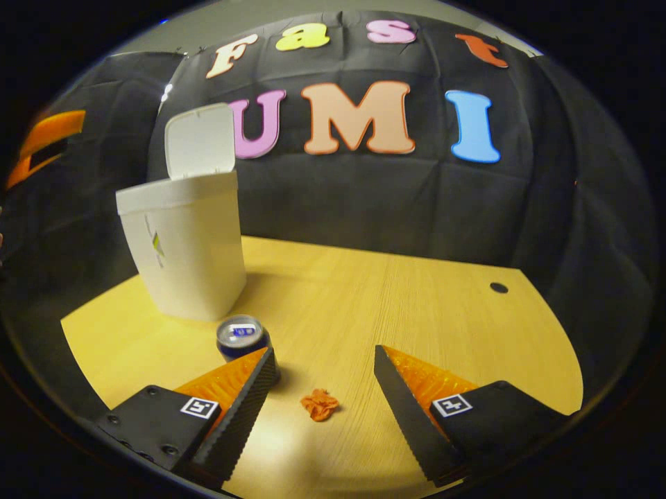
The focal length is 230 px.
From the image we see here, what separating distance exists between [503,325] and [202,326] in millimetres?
551

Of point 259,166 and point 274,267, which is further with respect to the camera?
point 259,166

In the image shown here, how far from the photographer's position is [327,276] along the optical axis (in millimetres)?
516

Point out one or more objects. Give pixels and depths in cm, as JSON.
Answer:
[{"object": "crumpled paper", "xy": [319, 404], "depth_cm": 19.4}, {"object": "open-lidded bin", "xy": [185, 243], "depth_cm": 27.7}, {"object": "pop can", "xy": [241, 337], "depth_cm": 19.7}]

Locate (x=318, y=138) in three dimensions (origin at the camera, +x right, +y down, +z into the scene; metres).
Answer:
(-0.041, -0.397, 0.637)

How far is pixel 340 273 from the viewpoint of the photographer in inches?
21.00

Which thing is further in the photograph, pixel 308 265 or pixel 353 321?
pixel 308 265

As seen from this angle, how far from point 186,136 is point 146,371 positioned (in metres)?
0.534

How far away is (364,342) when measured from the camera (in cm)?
30.8

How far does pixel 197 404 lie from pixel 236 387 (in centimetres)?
3.0

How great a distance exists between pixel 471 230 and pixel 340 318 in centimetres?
51.4

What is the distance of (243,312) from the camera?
0.372m

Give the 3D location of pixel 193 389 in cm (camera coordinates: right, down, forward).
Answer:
(-6.8, 7.5, 7.4)

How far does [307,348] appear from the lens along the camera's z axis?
293 mm

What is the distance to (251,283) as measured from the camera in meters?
0.486

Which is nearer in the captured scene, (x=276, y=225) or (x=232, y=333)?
(x=232, y=333)

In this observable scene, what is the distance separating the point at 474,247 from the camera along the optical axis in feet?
2.017

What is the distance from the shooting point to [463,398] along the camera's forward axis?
6.3 centimetres
